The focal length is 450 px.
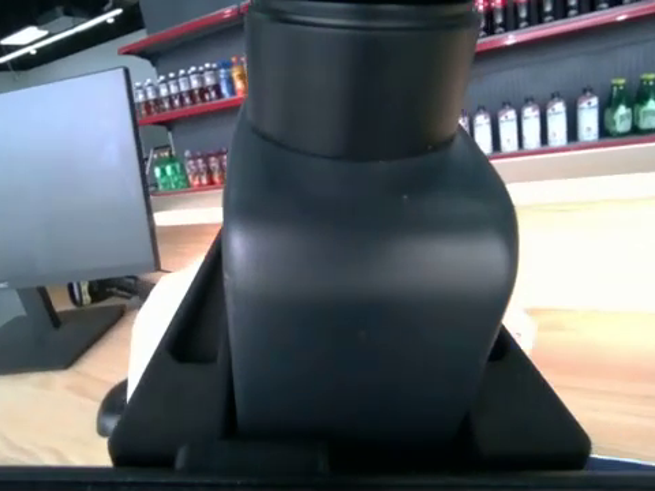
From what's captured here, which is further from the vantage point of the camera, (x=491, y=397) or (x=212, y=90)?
(x=212, y=90)

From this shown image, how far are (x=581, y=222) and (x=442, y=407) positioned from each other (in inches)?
19.91

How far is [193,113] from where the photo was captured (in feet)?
6.751

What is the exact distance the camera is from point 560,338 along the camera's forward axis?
1.601 feet

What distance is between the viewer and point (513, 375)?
83mm

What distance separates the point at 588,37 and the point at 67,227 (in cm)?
176.7

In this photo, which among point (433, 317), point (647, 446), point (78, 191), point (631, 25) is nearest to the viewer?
point (433, 317)

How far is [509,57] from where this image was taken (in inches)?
68.19

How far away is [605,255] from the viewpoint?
0.510m

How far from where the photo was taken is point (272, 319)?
0.060 m

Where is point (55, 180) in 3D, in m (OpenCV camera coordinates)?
(-0.394, -0.094, 0.619)

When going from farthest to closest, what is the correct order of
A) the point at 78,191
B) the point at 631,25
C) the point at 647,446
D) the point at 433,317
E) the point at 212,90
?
the point at 212,90 > the point at 631,25 > the point at 78,191 > the point at 647,446 > the point at 433,317

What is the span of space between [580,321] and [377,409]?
0.518 m

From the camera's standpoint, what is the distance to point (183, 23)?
5.912 feet

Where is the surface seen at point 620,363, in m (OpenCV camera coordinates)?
(0.268, 0.109, 0.437)

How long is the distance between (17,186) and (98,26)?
3.497 meters

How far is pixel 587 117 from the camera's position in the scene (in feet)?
5.248

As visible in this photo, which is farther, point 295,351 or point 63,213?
point 63,213

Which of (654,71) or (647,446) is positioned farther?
(654,71)

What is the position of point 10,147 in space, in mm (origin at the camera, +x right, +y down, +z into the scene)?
(-462, -142, 615)

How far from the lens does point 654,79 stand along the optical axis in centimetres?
151.5

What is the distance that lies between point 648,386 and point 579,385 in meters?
0.051

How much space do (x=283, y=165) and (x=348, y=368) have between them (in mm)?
30
